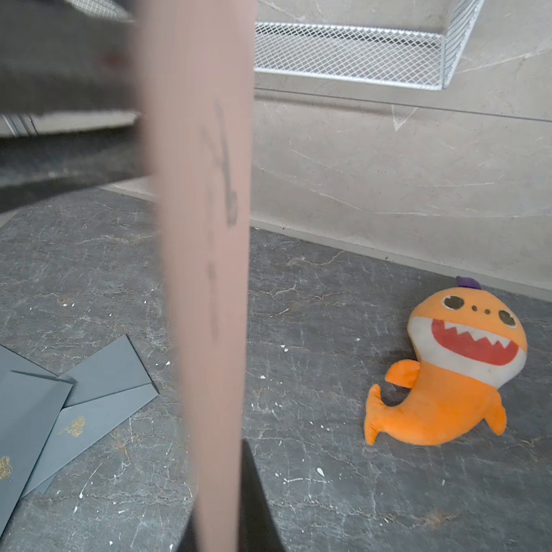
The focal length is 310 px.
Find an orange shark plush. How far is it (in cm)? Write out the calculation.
Pixel: (464, 330)
Endpoints: (427, 444), (475, 281)
Apparent size = sqrt((475 - 427)^2 + (444 - 281)^2) = 170 px
Real size ≈ 20.5 cm
Distance from the camera = focal length * real size / apparent size = 310 * 20.5 / 170 = 37.4 cm
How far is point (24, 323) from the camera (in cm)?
50.4
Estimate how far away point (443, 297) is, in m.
0.401
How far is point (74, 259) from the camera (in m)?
0.581
